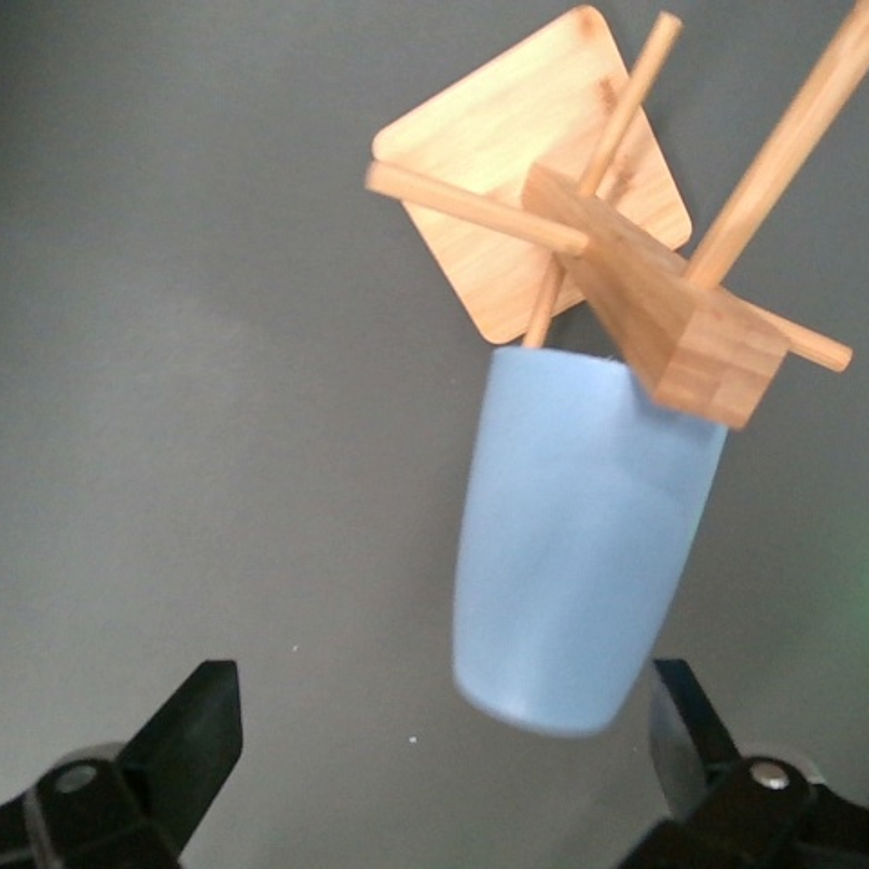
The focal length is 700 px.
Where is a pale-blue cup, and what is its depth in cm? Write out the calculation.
Position in the image: (591, 478)
Endpoints: (537, 730), (616, 362)
Size in pixels = sqrt((616 - 537)^2 + (730 - 362)^2) = 376 px
Real size: about 11.3 cm
Depth = focal length * real size / size in pixels = 700 * 11.3 / 376 = 21.0 cm
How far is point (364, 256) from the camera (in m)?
0.481
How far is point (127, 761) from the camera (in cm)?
11.6
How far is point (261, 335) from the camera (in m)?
0.504
